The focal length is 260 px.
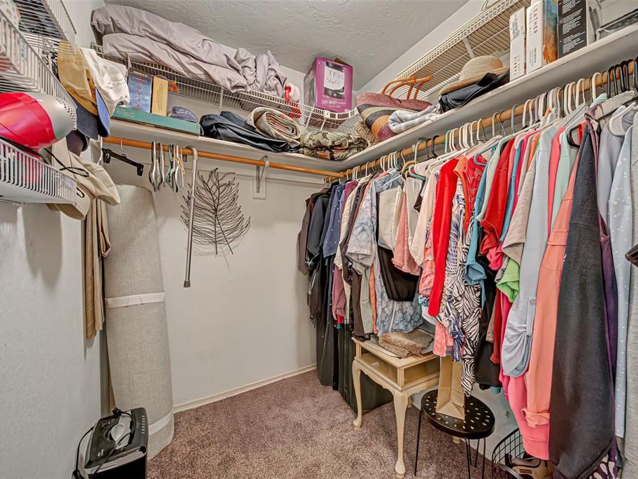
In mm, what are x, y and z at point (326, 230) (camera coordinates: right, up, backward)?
(55, 59, -1733)

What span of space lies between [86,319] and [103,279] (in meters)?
0.29

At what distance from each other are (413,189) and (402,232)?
21cm

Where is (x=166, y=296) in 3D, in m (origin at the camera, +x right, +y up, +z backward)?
(-0.99, -0.37, -1.75)

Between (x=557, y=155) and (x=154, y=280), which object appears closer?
(x=557, y=155)

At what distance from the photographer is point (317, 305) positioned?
187 centimetres

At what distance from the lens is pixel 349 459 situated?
4.44 feet

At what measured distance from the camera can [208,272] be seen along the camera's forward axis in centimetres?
186

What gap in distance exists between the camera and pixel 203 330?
6.09 feet

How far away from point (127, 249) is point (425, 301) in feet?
4.89

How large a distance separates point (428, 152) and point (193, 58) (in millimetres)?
1463

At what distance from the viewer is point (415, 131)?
1.29 m

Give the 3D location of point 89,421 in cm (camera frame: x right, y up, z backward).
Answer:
(-93, -74, -110)

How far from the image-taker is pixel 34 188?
1.47ft

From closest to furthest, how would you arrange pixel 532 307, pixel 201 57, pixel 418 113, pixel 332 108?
pixel 532 307
pixel 418 113
pixel 201 57
pixel 332 108

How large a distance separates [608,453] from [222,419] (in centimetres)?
182

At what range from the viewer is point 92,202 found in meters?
1.17

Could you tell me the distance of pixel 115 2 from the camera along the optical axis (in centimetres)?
152

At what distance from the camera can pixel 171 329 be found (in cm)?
176

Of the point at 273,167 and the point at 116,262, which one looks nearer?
the point at 116,262

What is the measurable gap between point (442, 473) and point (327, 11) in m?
2.61

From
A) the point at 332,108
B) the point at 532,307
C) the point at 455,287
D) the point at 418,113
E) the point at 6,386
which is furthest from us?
the point at 332,108

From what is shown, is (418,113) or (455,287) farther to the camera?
(418,113)
